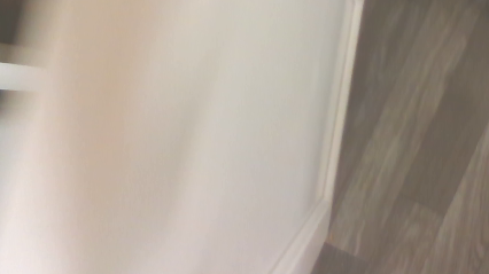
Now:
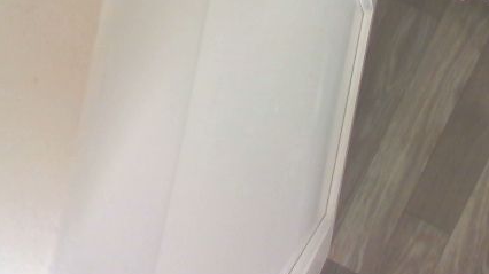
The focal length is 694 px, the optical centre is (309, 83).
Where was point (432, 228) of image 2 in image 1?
[427, 210]
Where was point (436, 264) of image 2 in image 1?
[432, 245]
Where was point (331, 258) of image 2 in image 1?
[329, 242]
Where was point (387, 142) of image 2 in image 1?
[381, 129]
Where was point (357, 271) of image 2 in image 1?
[355, 254]
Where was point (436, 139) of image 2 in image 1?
[428, 124]
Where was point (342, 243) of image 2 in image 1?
[340, 228]
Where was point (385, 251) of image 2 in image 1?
[382, 234]
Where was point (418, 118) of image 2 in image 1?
[410, 104]
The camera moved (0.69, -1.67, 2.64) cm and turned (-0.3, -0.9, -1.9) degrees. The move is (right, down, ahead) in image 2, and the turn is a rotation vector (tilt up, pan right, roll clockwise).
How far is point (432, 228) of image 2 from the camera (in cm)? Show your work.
In image 1: (427, 210)
Lens distortion: small
With the camera's turn undone = (427, 210) rotated by (0.3, 0.9, 1.9) degrees = (434, 211)
Disparity in y = 211 - 228 = -17 px
Pixels from centre = 211 - 83 = 128 px
Depth = (focal length · move down - pixels from centre · move ahead) / disparity = (694 · (-1.67) - 128 · 2.64) / (-17) = (-1158.98 - 337.92) / (-17) = -1496.9 / (-17) = 88.1 cm
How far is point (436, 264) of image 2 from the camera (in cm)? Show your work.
In image 1: (432, 245)
Lens distortion: small
With the camera's turn undone = (432, 245) rotated by (0.3, 0.9, 1.9) degrees = (438, 246)
Disparity in y = 246 - 264 = -18 px
Pixels from centre = 246 - 83 = 163 px
Depth = (focal length · move down - pixels from centre · move ahead) / disparity = (694 · (-1.67) - 163 · 2.64) / (-18) = (-1158.98 - 430.32) / (-18) = -1589.3 / (-18) = 88.3 cm
